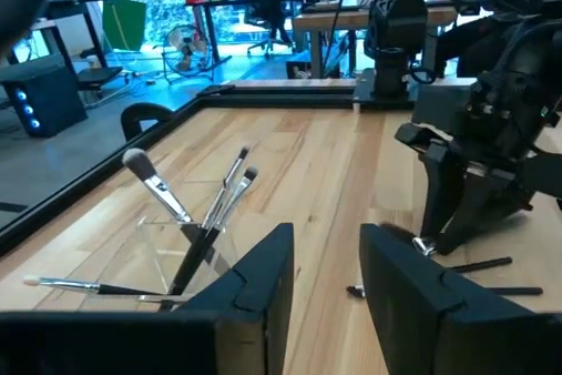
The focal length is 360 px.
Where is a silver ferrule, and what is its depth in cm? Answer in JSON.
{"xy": [156, 185], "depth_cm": 28.3}
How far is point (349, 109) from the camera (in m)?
0.659
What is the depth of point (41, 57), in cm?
336.5
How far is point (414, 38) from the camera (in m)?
0.558
